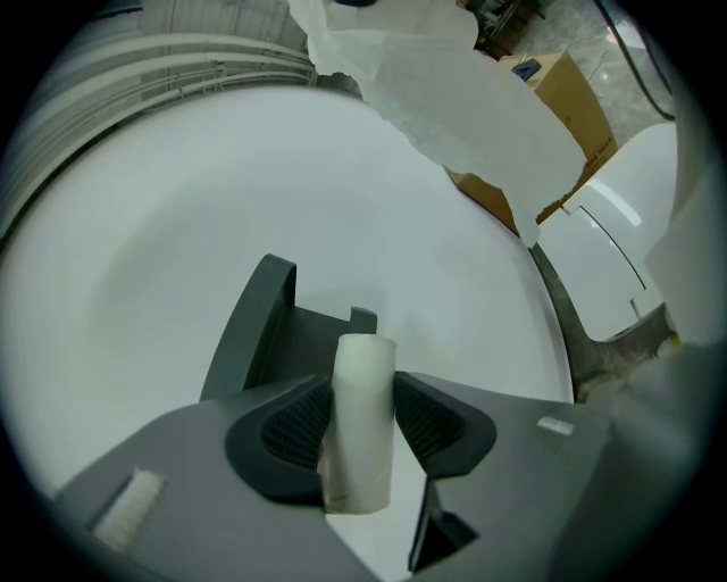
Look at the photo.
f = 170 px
Compute the depth of the surface at (240, 258) in camera coordinates. Use inches.
=> Close to 7.0 in.
Compute the depth of the surface at (267, 171) in camera coordinates. Use inches.
=> Close to 10.3 in.
Compute the depth of the surface at (394, 227) in camera coordinates. Use inches.
=> Close to 12.4 in.
Compute the depth of the surface at (436, 325) in camera coordinates. Use inches.
=> Close to 9.8 in.
Compute the depth of the surface at (483, 288) in camera coordinates. Use inches.
=> Close to 14.0 in.
